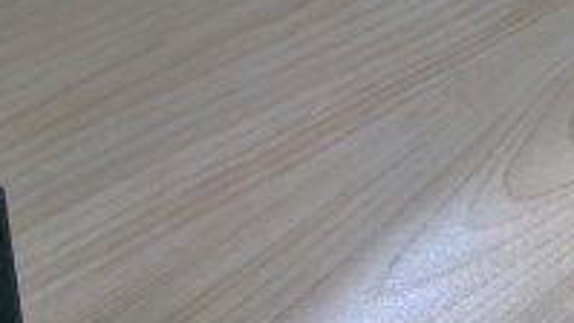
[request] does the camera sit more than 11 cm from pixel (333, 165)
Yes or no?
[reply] Yes
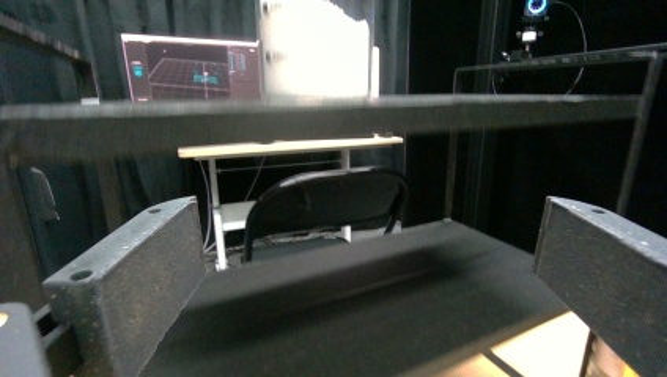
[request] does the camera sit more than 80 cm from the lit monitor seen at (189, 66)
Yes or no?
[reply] Yes
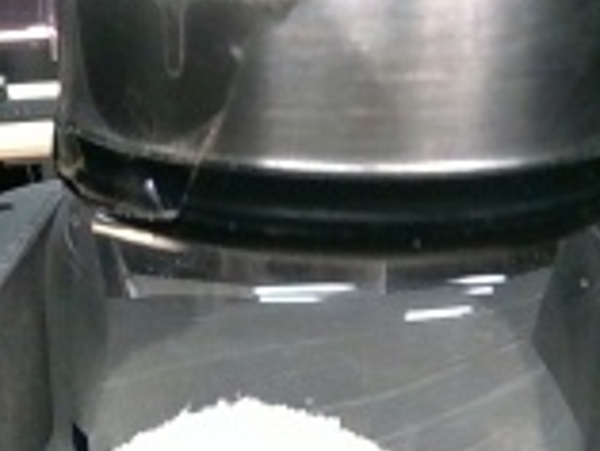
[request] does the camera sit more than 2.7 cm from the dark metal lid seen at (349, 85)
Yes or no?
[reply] Yes
